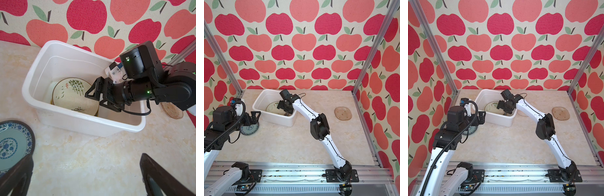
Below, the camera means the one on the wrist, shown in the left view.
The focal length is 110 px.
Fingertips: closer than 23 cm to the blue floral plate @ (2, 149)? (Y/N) N
